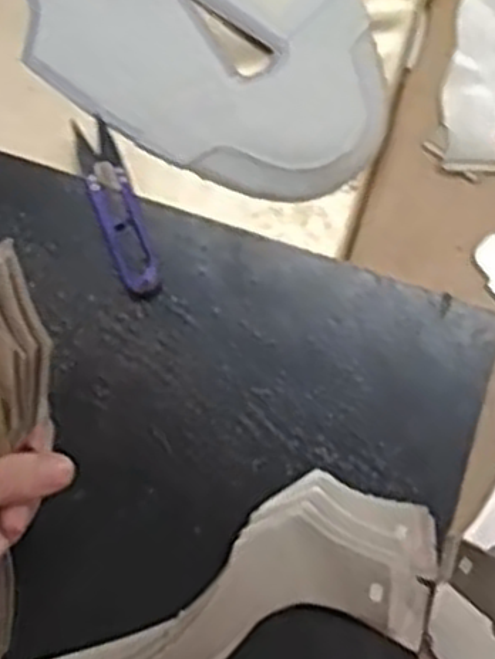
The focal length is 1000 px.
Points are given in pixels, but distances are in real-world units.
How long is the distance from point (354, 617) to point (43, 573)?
0.144 meters

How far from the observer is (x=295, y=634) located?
0.471 metres

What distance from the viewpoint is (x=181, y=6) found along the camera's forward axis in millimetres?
547

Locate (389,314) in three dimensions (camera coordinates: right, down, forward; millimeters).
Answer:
(71, -8, 505)

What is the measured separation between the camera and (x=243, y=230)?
51.5cm

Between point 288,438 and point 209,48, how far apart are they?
0.216 metres

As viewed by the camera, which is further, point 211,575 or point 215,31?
point 215,31

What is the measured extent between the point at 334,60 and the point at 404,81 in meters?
0.045

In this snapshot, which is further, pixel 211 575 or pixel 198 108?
pixel 198 108

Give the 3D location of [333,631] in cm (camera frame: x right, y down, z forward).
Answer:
(3.9, 13.6, 47.3)

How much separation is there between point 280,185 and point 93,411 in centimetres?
15.6

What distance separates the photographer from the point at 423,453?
0.494 meters

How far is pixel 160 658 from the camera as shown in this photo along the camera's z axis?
462 millimetres

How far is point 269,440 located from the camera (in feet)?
1.612

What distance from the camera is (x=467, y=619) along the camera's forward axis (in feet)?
1.638

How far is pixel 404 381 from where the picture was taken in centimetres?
49.8

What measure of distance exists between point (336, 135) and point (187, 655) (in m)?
0.269

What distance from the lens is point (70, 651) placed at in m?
0.466

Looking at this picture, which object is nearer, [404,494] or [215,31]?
[404,494]

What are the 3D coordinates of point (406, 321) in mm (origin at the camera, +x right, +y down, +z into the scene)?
(79, -4, 505)

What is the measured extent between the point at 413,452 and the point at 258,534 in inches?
3.39
